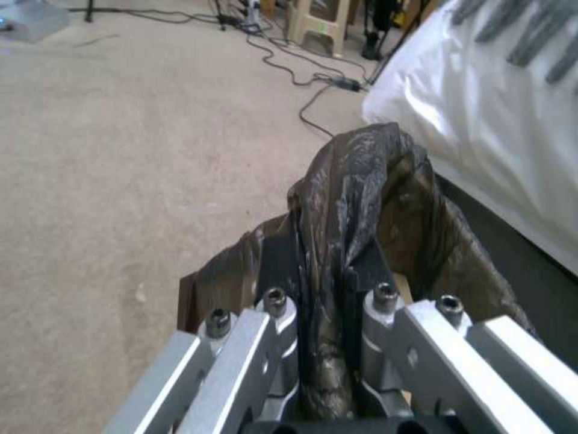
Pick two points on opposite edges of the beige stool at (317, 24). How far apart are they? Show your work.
Real size ≈ 37.6 cm
Opposite edges: (287, 20), (345, 28)
Size in the image = √((345 - 287)² + (28 - 20)²) = 59 px
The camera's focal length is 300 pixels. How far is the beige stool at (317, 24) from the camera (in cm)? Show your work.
Depth = focal length × real size / size in the image = 300 × 37.6 / 59 = 191.2 cm
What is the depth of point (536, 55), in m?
0.480
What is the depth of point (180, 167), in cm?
78.1
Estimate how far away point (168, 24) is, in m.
1.570
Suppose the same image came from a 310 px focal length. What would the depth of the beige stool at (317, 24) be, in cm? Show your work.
Depth = focal length × real size / size in the image = 310 × 37.6 / 59 = 197.6 cm
